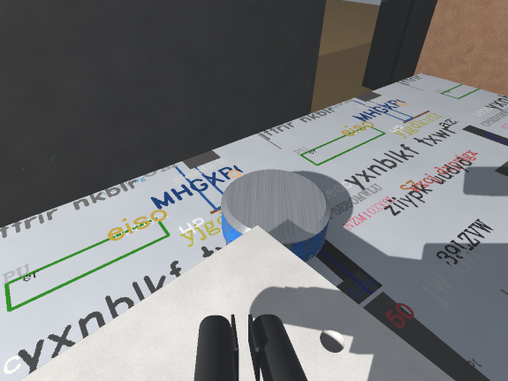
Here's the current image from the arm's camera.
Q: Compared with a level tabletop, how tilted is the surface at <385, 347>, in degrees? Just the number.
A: 0
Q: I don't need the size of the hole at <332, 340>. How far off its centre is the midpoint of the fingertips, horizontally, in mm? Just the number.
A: 40
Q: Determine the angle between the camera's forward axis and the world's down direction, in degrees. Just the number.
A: 51
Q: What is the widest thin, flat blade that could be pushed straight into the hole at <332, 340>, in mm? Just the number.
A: 10
